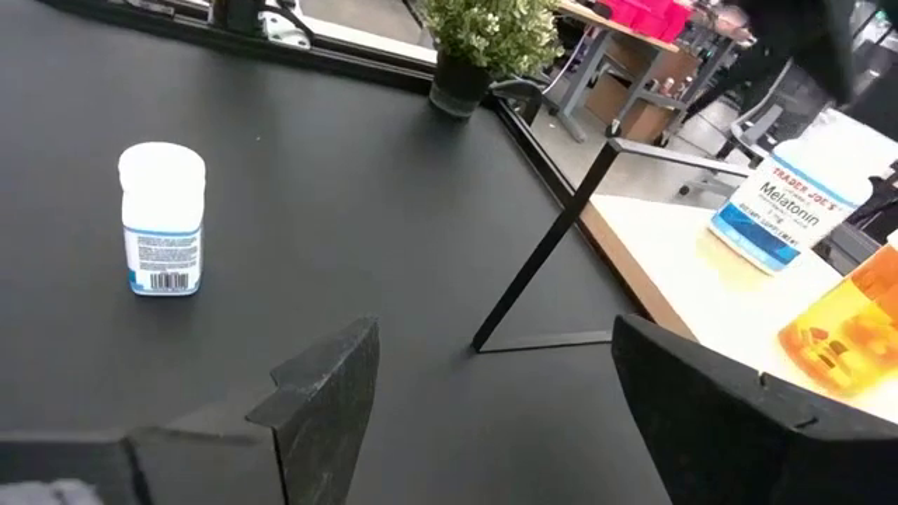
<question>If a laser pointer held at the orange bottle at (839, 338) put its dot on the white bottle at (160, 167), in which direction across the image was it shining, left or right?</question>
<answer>left</answer>
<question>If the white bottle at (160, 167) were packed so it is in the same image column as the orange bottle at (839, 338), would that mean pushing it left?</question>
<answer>no</answer>
